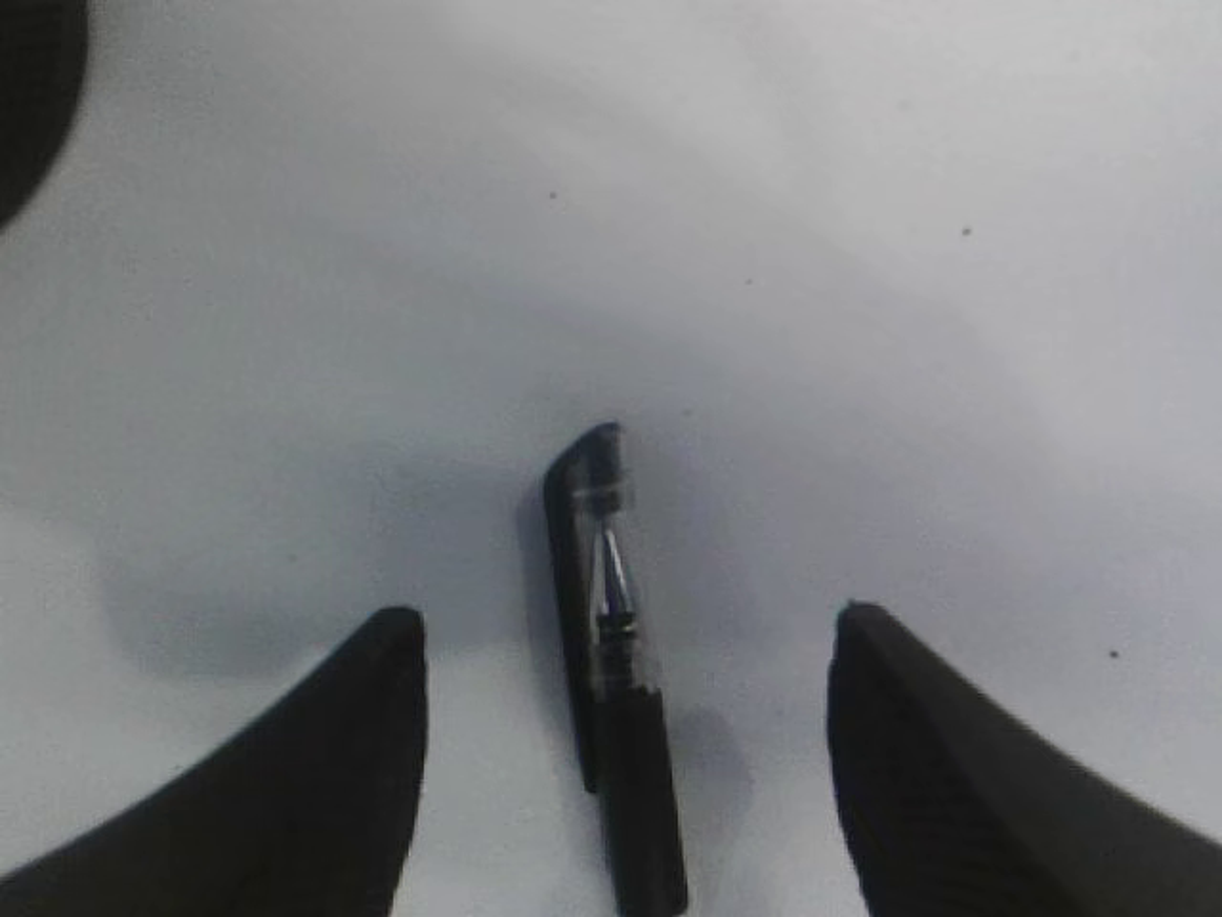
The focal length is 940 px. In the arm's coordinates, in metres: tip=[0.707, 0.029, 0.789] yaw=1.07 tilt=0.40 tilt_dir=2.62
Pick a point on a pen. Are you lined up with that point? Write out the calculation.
Pen: pixel (587, 495)
Where the gripper would land: (628, 657)
Gap right in the image ≈ -0.007 m
Gap up in the image ≈ 0.023 m
Image right, in the arm's axes = (cos(yaw), sin(yaw)) = (cos(1.07), sin(1.07)) = (0.480, 0.877)
Image up, in the arm's axes = (-sin(yaw), cos(yaw)) = (-0.877, 0.480)
Move = gap right × image right + gap up × image up = -0.007 × (0.480, 0.877) + 0.023 × (-0.877, 0.480) = (-0.024, 0.005) m
Target = tip + move = (0.707, 0.029) + (-0.024, 0.005) = (0.683, 0.034) m
Distance to move = √((-0.024)² + 0.005²) = 0.025 m
Lined up (within 0.02 m)? 0.025 ≥ 0.02, so no
